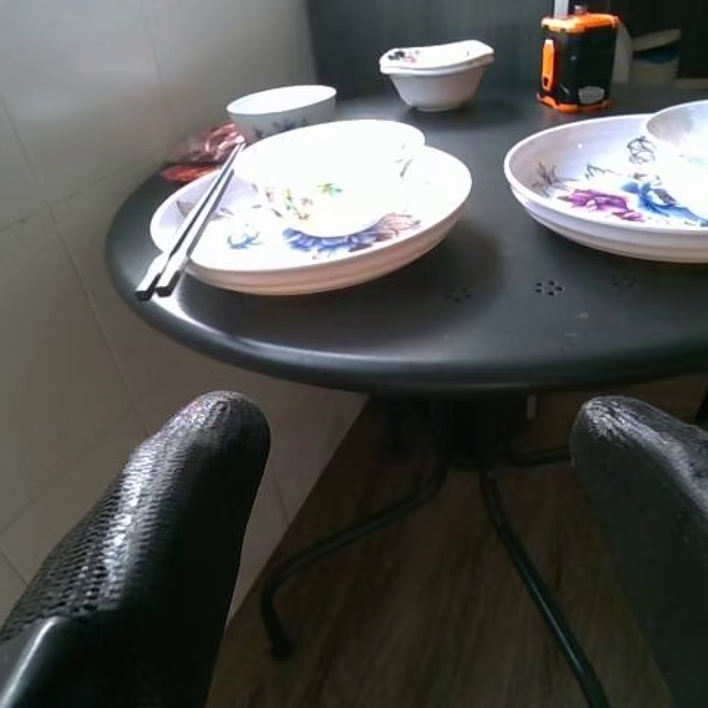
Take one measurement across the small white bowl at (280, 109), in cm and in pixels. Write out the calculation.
True size ≈ 10.2 cm
Opposite edges: (233, 123), (336, 94)
Apparent size = √((336 − 233)² + (123 − 94)²) = 107 px
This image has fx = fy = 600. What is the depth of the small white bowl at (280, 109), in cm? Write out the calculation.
Distance from the camera = focal length × true size ÷ apparent size = 600 × 10.2 ÷ 107 = 57.2 cm
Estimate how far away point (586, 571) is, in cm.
94.8
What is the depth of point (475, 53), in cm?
72.0
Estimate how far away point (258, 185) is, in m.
0.384
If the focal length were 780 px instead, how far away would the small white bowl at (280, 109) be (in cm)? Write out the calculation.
Distance from the camera = focal length × true size ÷ apparent size = 780 × 10.2 ÷ 107 = 74.4 cm
